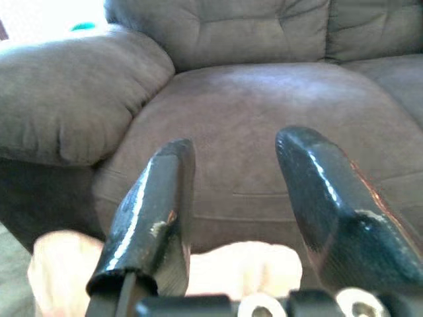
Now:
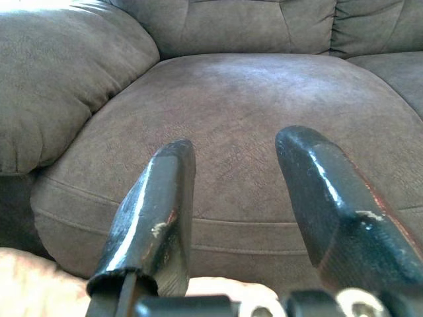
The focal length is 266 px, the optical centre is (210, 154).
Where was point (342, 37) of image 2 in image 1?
[335, 46]
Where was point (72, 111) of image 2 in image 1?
[121, 116]
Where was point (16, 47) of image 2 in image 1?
[78, 68]
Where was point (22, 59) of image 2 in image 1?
[84, 76]
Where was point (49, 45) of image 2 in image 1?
[99, 64]
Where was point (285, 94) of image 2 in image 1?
[292, 95]
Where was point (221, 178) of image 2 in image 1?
[247, 162]
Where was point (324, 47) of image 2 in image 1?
[320, 56]
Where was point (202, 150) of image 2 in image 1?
[229, 141]
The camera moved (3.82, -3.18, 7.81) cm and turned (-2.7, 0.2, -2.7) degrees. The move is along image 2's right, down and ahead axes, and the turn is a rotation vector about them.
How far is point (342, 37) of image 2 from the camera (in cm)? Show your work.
In image 1: (335, 46)
Lens distortion: small
With the camera's turn undone = (335, 46) rotated by (2.7, -0.2, 2.7) degrees = (342, 37)
Shift in x = 342 - 342 = 0 px, too small to triangulate
Estimated depth ≈ 66.7 cm
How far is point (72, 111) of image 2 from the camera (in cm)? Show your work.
In image 1: (121, 116)
Lens distortion: small
With the camera's turn undone = (121, 116) rotated by (2.7, -0.2, 2.7) degrees = (121, 99)
Shift in x = 121 - 72 = 49 px
Pixels from centre = 121 - 210 = -89 px
Depth = (focal length · move right - pixels from centre · move ahead) / shift = (266 · 3.82 - (-89) · 7.81) / 49 = (1016.12 - (-695.09)) / 49 = 1711.21 / 49 = 34.9 cm
